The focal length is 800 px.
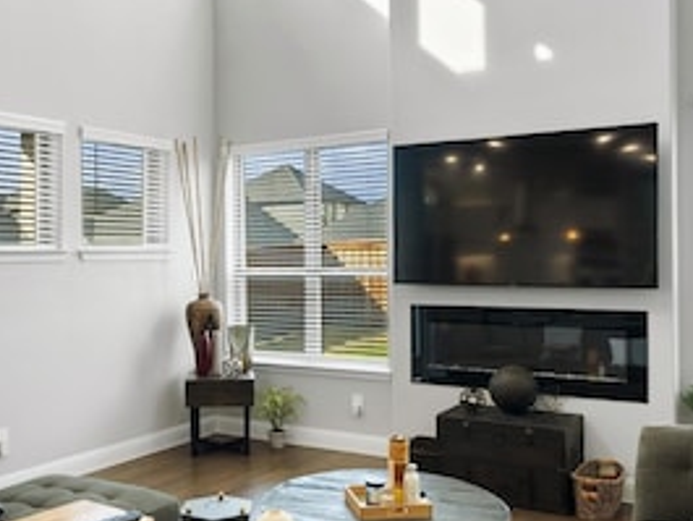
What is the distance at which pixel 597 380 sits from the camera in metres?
5.05

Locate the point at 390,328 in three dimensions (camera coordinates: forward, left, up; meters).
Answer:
(5.71, -0.29, -0.47)

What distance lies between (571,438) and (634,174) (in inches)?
62.7

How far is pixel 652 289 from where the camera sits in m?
4.87

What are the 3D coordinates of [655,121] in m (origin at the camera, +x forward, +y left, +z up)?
(4.81, -1.77, 0.81)

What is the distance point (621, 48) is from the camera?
16.1 ft

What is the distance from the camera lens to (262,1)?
635 centimetres

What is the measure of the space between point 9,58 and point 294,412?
10.8 ft

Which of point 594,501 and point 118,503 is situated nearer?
point 118,503

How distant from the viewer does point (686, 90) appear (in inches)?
197

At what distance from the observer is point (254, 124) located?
21.1 ft

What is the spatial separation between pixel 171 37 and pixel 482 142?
2591 mm

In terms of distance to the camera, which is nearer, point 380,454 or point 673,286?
point 673,286

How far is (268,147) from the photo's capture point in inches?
252

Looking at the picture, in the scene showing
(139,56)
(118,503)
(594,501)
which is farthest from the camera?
(139,56)

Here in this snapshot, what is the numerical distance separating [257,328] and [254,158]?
139cm

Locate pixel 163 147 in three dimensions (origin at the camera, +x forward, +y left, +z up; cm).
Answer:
(610, 143, 87)

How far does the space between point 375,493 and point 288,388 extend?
296 cm

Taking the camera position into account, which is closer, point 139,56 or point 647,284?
point 647,284

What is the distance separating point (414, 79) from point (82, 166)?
237cm

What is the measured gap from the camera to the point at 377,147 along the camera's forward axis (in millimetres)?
6082

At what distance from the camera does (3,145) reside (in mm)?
4893

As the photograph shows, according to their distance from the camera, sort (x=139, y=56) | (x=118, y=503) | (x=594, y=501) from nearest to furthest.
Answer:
(x=118, y=503), (x=594, y=501), (x=139, y=56)
